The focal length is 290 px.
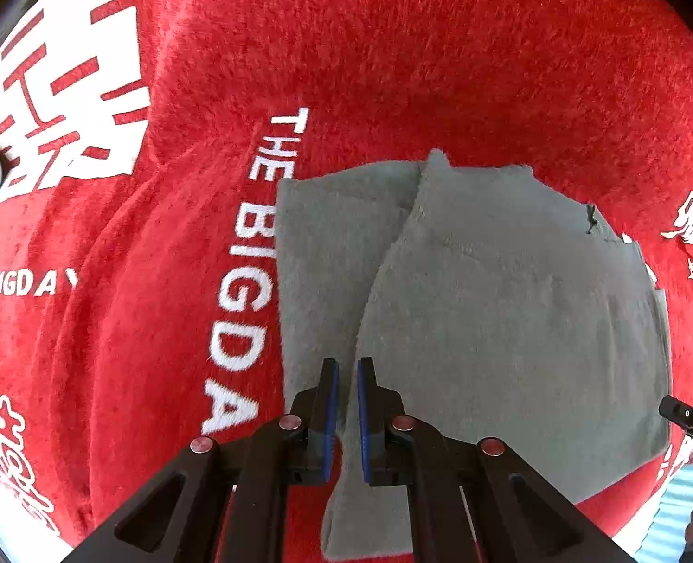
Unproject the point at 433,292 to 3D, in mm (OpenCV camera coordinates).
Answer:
(52, 7, 167)

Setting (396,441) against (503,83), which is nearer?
(396,441)

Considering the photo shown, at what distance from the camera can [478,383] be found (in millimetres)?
148

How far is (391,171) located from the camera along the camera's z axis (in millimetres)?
211

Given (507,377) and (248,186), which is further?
(248,186)

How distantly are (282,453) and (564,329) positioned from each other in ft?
0.706

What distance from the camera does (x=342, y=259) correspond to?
17.4cm

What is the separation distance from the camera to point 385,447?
76 millimetres

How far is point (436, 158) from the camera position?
0.215 m

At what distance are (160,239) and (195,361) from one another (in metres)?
0.106

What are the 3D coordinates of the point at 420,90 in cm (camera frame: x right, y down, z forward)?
(5.7, -15.0, 18.1)

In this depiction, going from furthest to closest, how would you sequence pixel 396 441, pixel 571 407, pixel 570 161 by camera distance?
1. pixel 570 161
2. pixel 571 407
3. pixel 396 441

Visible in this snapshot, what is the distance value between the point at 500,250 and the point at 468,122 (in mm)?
113

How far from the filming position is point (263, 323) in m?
0.171

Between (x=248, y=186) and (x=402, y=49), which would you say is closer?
(x=402, y=49)

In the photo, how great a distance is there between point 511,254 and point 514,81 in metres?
0.139

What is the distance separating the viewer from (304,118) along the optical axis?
0.235 meters

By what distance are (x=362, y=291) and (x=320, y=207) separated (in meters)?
0.064

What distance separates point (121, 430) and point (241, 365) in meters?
0.118

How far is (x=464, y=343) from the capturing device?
0.157m

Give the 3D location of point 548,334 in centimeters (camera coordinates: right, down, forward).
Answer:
(14.8, 3.7, 16.8)

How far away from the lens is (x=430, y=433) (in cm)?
7.4

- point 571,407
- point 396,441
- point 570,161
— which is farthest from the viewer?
point 570,161
